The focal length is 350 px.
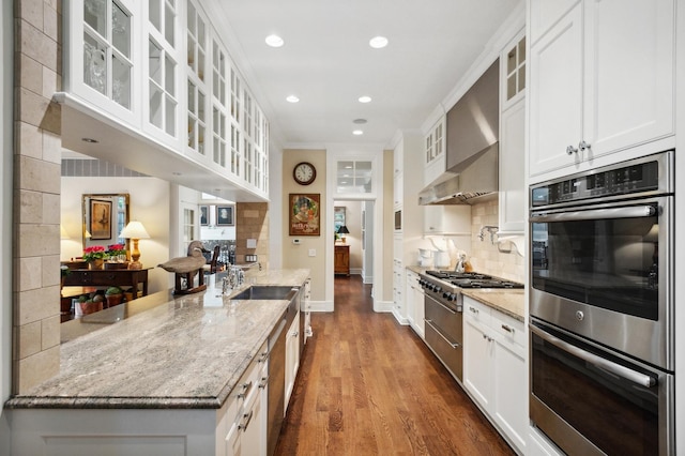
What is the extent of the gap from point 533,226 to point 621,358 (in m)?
0.68

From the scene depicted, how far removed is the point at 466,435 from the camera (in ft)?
7.35

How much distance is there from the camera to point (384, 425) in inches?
92.4

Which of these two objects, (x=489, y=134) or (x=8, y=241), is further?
(x=489, y=134)

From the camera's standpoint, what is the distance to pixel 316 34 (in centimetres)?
265

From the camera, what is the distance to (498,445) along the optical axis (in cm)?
212

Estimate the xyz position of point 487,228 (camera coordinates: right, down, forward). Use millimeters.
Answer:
(1455, 5, 3533)

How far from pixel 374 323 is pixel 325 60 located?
346 cm

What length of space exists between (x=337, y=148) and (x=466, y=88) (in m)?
2.76

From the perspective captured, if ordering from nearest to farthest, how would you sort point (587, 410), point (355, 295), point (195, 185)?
1. point (587, 410)
2. point (195, 185)
3. point (355, 295)

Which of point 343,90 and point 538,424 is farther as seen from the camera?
point 343,90

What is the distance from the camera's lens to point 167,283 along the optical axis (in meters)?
5.03

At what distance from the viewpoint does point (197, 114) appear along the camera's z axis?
199 centimetres

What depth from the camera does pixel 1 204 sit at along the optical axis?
89 cm

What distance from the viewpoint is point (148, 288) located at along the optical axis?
4.97 meters

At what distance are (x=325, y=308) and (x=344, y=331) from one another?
1212 mm

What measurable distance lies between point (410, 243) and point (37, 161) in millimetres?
4335

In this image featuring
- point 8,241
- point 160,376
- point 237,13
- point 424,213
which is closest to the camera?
point 8,241

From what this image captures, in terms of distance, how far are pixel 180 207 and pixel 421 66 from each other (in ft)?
12.7

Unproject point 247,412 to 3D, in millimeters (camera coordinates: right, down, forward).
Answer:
(-348, 678, 1293)

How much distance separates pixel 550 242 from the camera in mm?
1604

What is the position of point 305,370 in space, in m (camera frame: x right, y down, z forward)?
(-0.34, 1.32, 3.25)

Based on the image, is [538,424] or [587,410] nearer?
[587,410]
